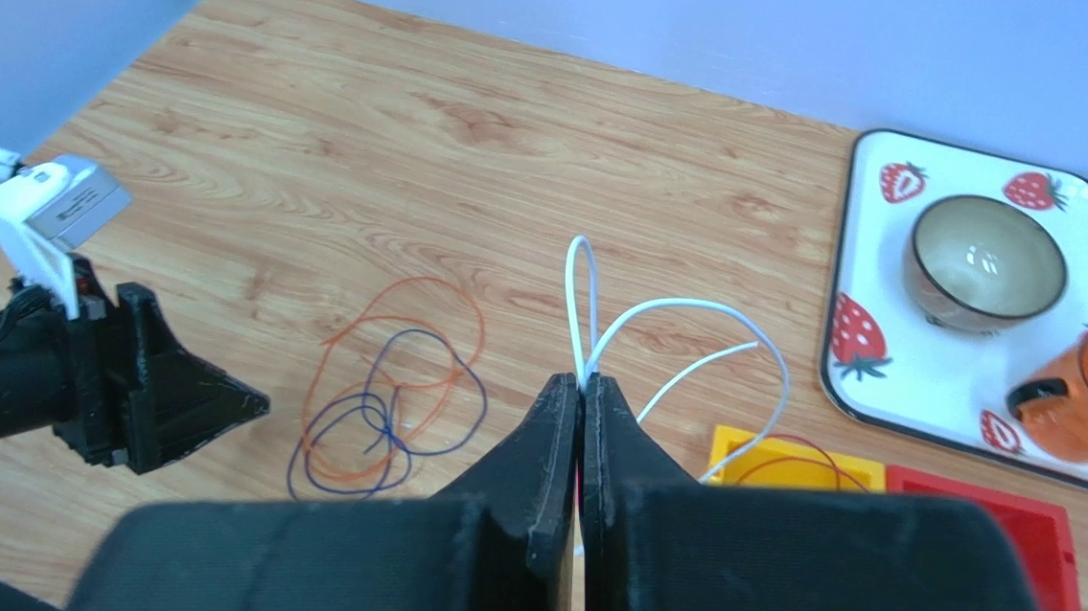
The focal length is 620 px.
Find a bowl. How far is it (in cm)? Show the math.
Location: (983, 265)
Endpoints: (905, 248), (1065, 284)
Span in pixels = √((1065 - 905)² + (284 - 248)²) = 164 px
Real span ≈ 13.5 cm
Distance = focal length × real span / span in pixels = 620 × 13.5 / 164 = 51.0 cm
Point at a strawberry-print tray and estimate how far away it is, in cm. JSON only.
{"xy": [919, 377], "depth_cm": 54.2}
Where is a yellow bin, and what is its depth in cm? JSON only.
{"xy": [797, 468], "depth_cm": 44.6}
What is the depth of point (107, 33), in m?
0.717
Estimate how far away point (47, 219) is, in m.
0.283
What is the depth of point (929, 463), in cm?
50.7
